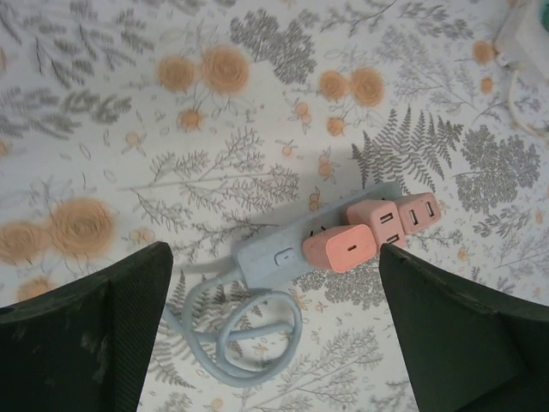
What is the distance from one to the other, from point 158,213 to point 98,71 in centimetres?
11.7

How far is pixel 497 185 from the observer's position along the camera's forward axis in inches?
16.29

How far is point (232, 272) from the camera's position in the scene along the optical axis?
0.907ft

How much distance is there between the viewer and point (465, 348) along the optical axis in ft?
0.266

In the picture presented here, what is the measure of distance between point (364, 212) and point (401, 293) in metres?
0.144

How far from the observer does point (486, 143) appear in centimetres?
40.6

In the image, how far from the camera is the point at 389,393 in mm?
362

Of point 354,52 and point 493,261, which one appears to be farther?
point 493,261

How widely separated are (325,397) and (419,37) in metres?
0.393

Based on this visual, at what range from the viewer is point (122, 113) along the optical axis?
261mm

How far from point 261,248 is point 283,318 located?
0.272ft

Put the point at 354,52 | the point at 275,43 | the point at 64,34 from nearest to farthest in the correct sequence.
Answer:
the point at 64,34 → the point at 275,43 → the point at 354,52

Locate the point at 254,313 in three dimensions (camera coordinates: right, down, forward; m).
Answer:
(-0.015, 0.097, 0.304)

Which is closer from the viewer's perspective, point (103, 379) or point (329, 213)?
point (103, 379)

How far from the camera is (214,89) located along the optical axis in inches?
11.27

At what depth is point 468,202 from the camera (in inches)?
15.62

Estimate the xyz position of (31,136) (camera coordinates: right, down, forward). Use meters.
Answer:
(-0.173, -0.050, 0.240)

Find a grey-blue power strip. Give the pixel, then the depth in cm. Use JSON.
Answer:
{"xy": [273, 255], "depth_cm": 27.9}
